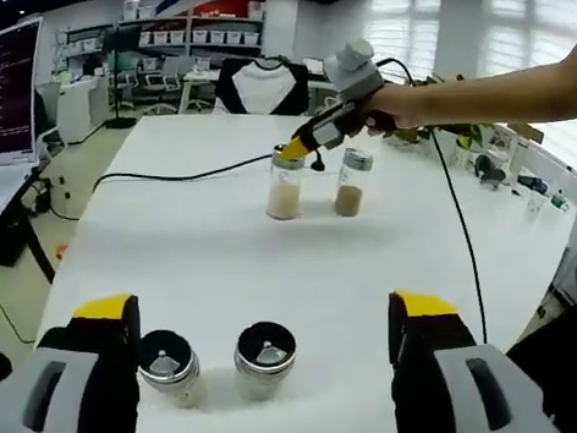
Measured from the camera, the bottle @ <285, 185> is 0.43 m away.
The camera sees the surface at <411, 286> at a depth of 0.36 m.
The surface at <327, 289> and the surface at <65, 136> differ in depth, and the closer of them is the surface at <327, 289>.
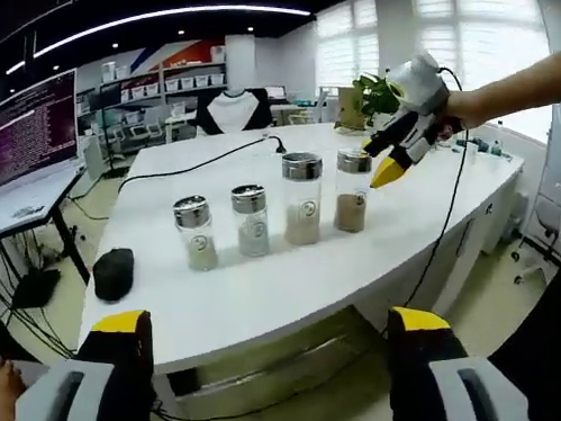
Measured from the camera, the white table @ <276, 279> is 0.28 m away.
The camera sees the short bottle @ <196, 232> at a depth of 0.27 m.
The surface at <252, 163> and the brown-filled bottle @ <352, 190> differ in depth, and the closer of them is the brown-filled bottle @ <352, 190>.
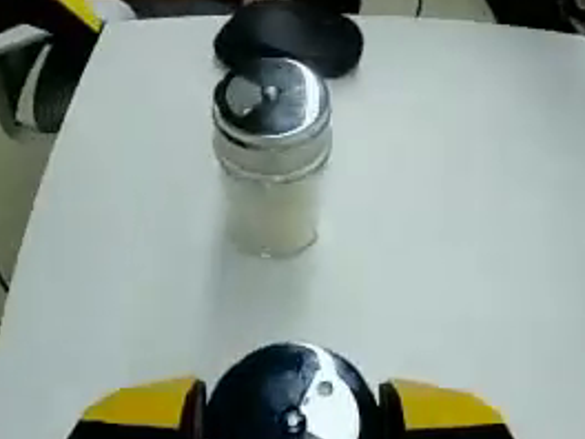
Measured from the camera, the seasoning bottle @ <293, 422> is 0.11 m away.
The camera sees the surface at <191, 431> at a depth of 0.09 m.
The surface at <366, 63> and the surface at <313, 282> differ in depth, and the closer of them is the surface at <313, 282>.
